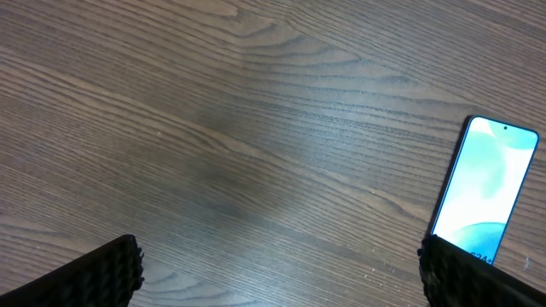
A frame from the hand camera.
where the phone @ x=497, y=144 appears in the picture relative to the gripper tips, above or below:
above
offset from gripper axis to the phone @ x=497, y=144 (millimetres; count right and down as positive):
231, 43
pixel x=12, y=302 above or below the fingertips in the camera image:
below
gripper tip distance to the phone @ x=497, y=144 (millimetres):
301
